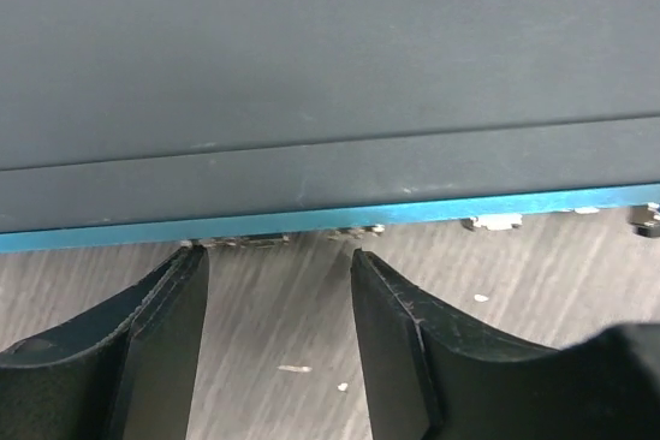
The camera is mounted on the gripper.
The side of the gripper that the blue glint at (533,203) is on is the right.
